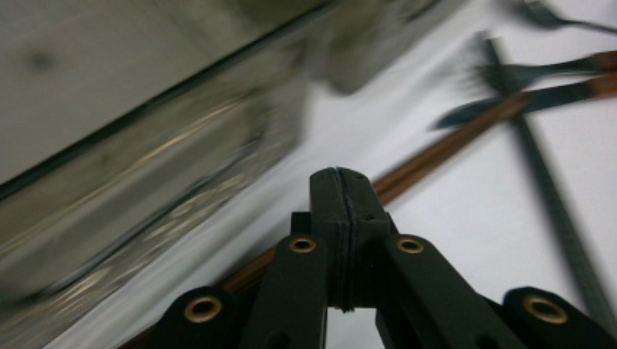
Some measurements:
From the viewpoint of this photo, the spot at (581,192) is 16.5 cm away.
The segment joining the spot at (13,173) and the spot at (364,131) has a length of 16.5 cm.
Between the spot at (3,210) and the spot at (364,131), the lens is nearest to the spot at (3,210).
